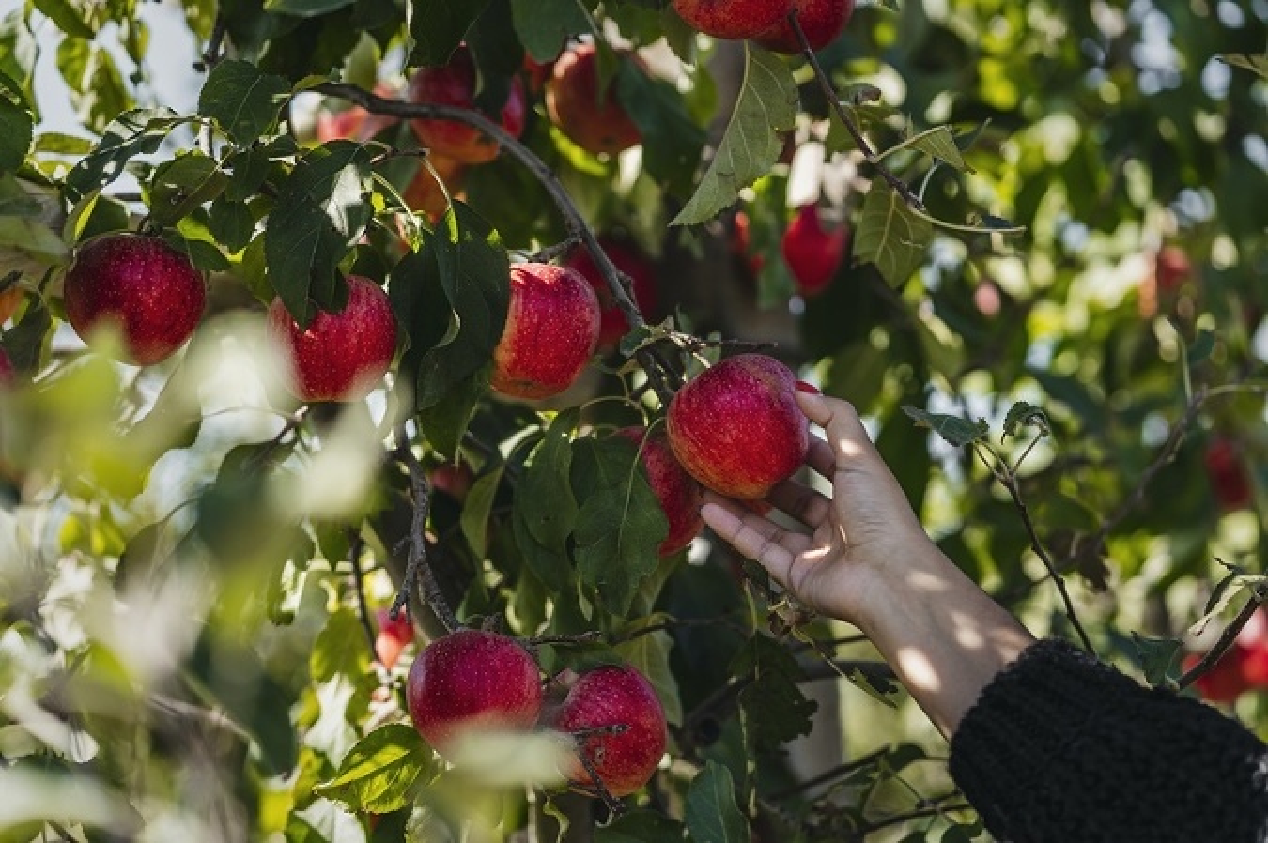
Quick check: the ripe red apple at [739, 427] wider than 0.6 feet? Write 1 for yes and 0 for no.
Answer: 0
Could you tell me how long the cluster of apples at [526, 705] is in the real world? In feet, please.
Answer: 0.5 feet
